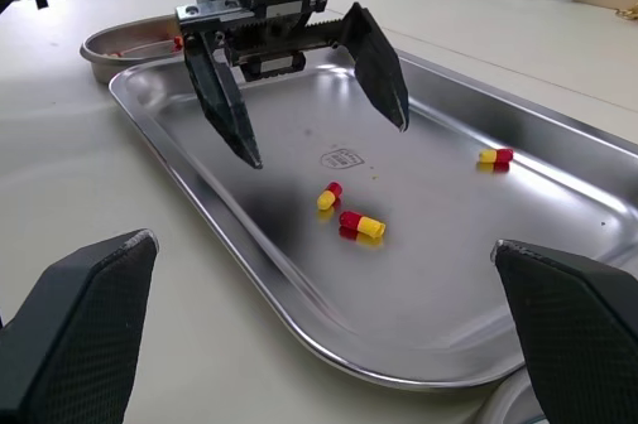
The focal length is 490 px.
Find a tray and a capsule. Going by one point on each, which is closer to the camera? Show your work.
Tray: pixel (407, 312), depth ≈ 19.5 cm
Capsule: pixel (351, 220), depth ≈ 23.7 cm
Depths: 19.5 < 23.7
Closer: tray
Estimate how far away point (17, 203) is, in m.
0.262
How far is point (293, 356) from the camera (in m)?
0.177
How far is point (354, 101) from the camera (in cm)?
36.1
